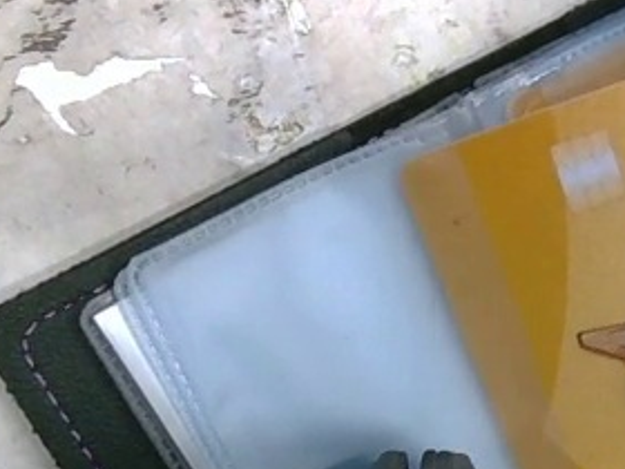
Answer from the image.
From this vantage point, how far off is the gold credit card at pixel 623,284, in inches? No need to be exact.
6 inches
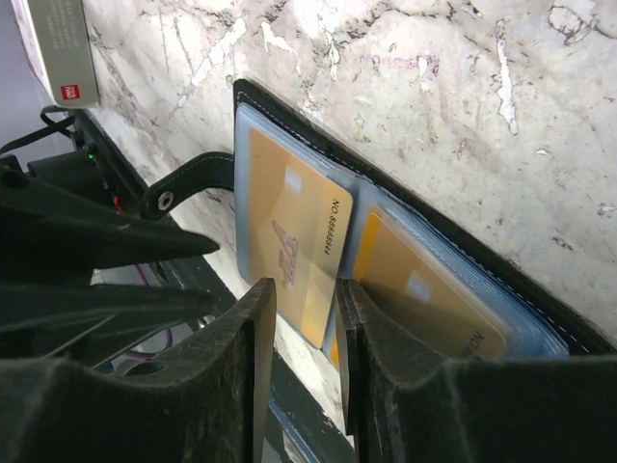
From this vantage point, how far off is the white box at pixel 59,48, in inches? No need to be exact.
12 inches
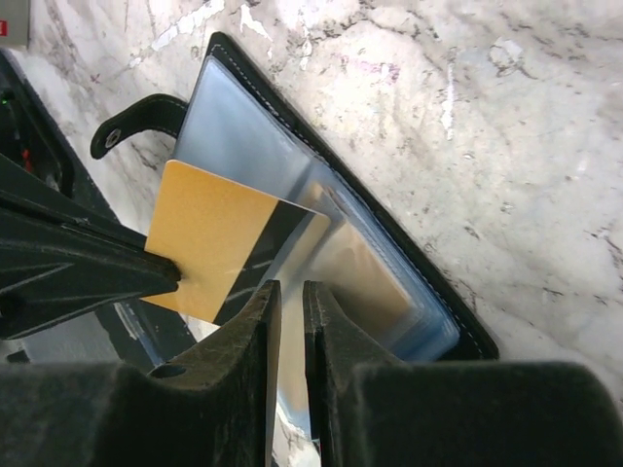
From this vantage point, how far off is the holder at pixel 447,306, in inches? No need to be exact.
5 inches
